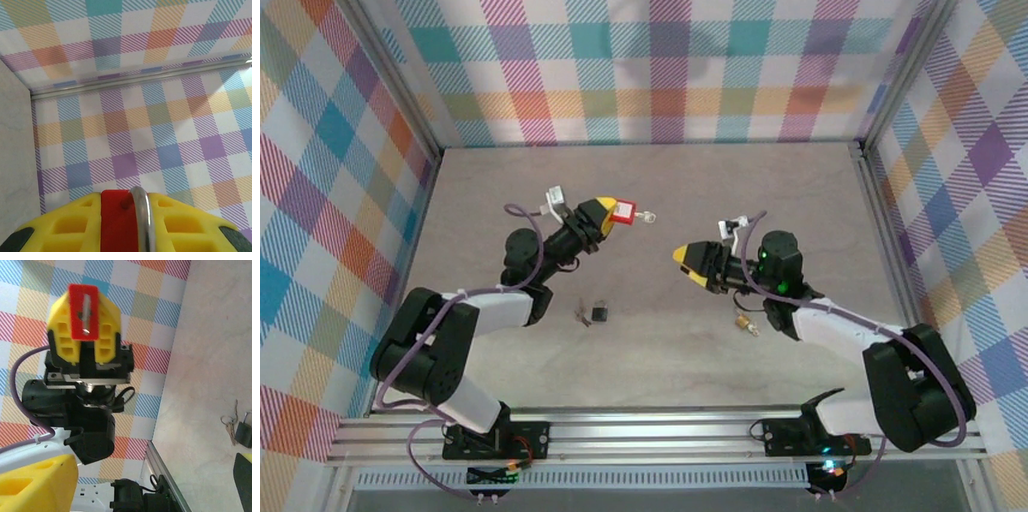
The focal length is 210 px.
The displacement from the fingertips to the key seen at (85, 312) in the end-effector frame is 4.9 cm left, 5.5 cm up and 8.5 cm forward.
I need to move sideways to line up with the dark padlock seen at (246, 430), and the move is 13.1 cm right.
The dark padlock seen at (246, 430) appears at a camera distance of 29.0 cm.
